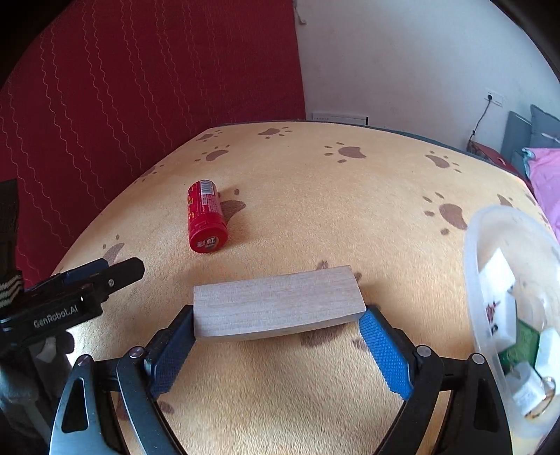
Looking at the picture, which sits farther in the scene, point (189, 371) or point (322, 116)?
point (322, 116)

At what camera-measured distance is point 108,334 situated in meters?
0.135

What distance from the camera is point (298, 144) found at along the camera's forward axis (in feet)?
1.016

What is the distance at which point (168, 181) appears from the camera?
298mm

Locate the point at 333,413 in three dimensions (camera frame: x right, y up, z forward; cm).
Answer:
(2.9, -9.3, 9.1)

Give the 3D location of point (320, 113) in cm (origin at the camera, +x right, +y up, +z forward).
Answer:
(28.3, 96.4, 133.6)

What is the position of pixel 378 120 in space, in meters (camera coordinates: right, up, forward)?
(0.668, 0.875, 1.197)

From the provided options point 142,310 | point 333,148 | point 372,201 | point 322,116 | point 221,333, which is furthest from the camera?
point 322,116

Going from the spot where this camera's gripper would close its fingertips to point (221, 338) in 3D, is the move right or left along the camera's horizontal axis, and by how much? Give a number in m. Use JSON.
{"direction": "left", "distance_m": 0.031}

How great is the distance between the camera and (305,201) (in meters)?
0.211

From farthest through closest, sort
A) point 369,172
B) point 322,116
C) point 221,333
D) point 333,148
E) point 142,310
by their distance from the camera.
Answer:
point 322,116, point 333,148, point 369,172, point 142,310, point 221,333

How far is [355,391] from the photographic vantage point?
98 mm

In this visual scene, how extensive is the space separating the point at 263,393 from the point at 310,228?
0.135 meters

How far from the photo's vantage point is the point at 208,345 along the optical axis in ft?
0.420

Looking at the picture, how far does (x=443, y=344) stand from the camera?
102mm

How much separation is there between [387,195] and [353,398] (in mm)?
191

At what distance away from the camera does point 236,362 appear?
11.9cm

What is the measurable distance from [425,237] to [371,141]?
212mm

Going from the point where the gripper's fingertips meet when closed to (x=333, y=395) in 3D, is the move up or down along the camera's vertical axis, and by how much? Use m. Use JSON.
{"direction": "down", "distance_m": 0.047}

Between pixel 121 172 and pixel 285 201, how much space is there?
34.3cm

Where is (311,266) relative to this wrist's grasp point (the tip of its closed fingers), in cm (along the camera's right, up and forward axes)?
(2.1, 2.2, 3.1)

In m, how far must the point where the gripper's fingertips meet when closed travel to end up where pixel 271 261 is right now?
0.046

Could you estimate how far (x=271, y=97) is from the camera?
824 mm

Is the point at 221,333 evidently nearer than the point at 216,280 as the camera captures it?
Yes

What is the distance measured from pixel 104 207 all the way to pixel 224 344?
14.51 inches

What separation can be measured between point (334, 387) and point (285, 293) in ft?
0.208

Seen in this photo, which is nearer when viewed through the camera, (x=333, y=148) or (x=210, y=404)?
(x=210, y=404)
